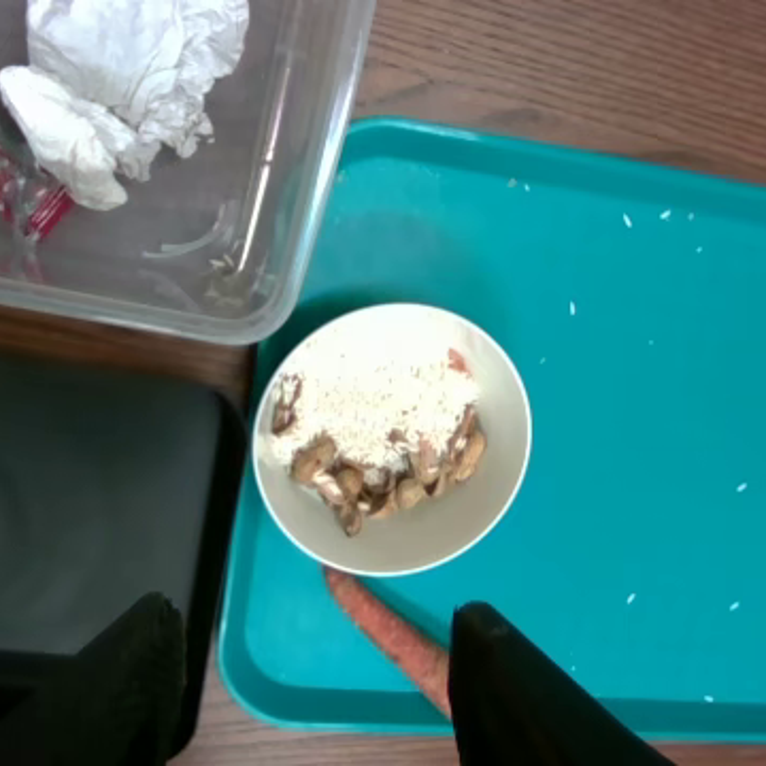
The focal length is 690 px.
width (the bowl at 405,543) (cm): 12
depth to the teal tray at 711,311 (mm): 349
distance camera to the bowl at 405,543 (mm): 317
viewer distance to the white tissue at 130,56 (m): 0.25
